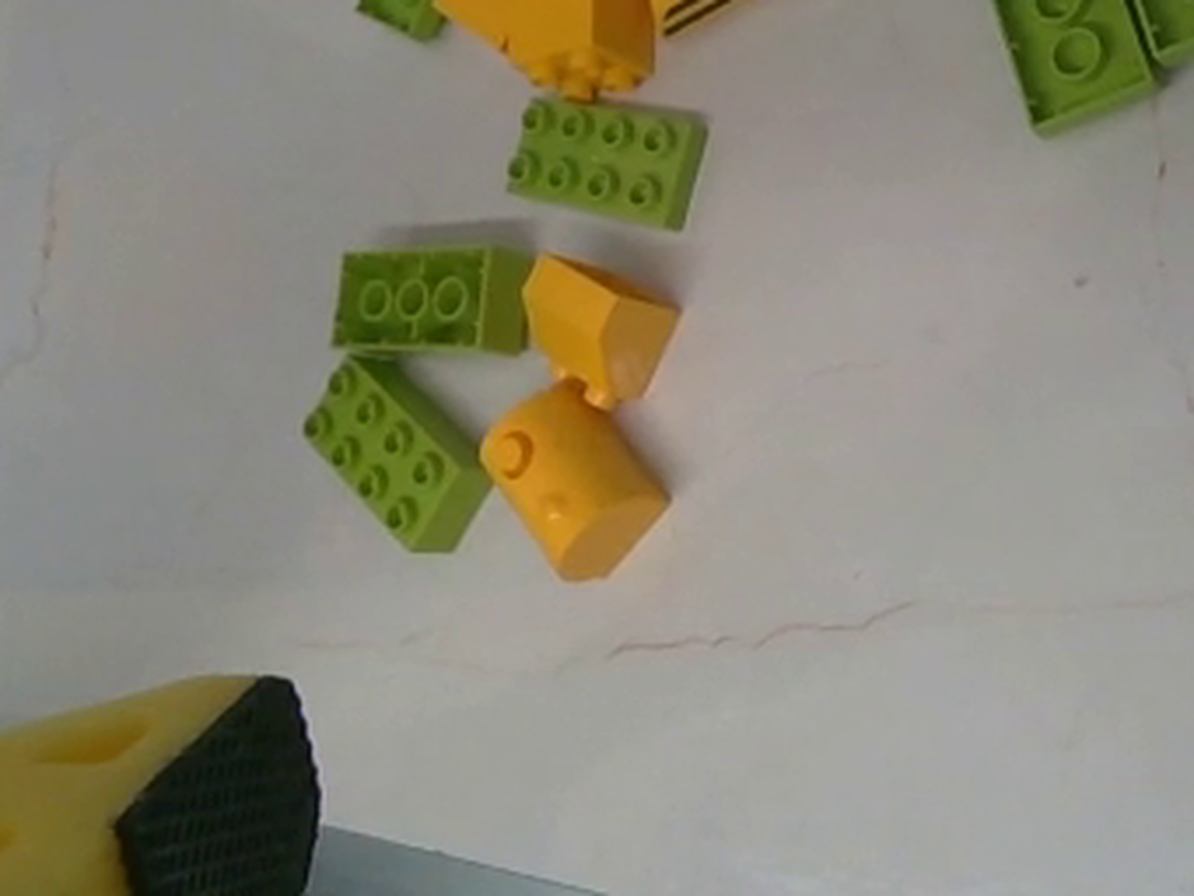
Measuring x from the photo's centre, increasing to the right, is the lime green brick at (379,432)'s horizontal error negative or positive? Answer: negative
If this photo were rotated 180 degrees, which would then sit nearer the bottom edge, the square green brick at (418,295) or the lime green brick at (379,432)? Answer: the square green brick
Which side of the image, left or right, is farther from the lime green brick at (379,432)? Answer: right
